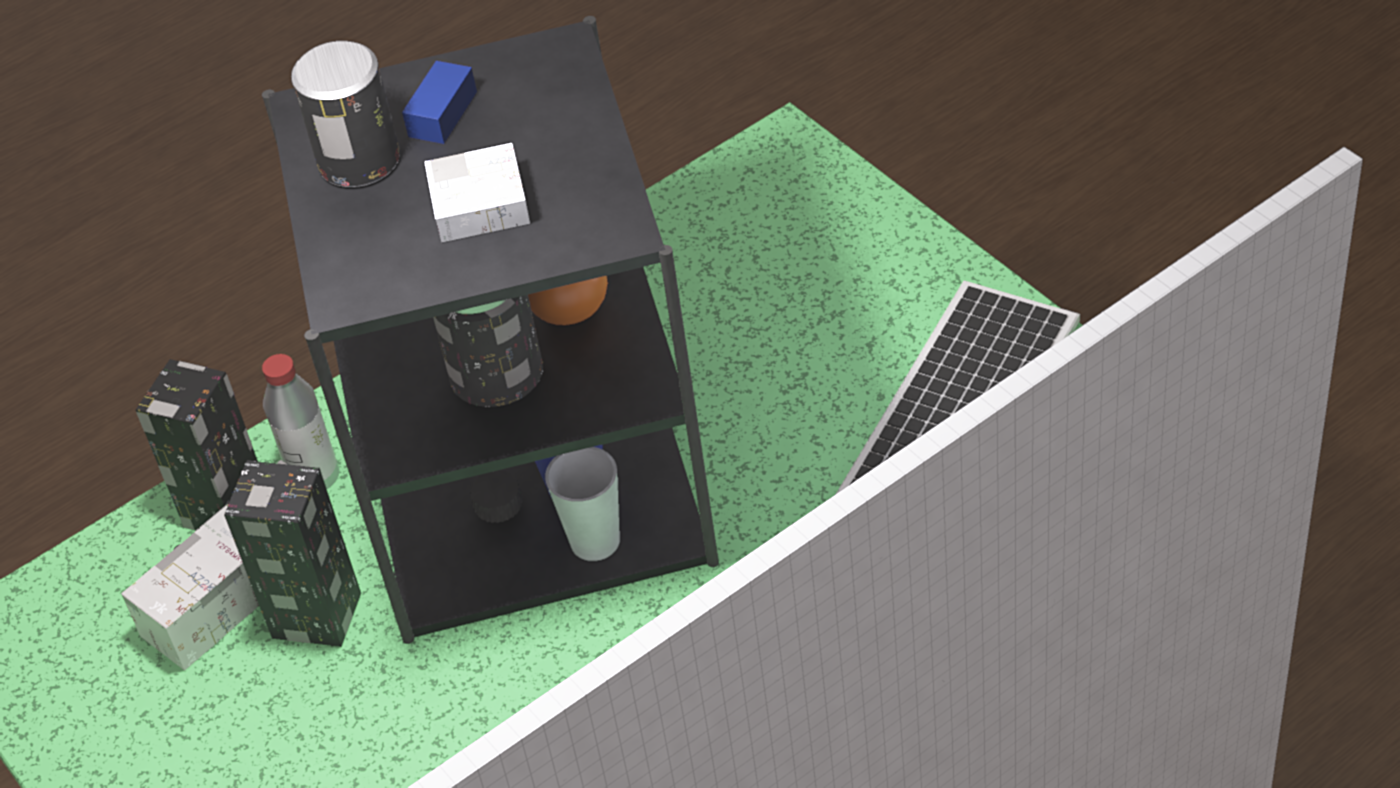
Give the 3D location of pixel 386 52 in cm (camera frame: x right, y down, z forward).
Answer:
(-56.9, -61.9, 439.0)

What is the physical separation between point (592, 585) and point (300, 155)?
1.649 ft

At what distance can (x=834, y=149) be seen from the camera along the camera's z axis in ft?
8.945

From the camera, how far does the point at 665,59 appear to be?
14.114ft

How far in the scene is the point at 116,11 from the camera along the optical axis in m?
4.547

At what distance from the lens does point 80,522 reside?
146.16 inches

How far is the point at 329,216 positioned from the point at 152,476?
5.792ft

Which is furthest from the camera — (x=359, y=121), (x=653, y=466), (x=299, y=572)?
(x=653, y=466)

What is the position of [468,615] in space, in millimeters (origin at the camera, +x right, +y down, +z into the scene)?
(-222, 213, 2323)

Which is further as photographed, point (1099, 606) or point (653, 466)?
point (653, 466)

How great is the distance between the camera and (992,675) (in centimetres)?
213.0

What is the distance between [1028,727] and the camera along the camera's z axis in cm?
223.8

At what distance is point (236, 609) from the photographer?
2.346 metres

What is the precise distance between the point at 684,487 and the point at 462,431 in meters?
0.291

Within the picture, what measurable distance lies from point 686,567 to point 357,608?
323 mm

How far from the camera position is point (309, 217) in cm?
210.2

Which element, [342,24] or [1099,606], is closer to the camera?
[1099,606]
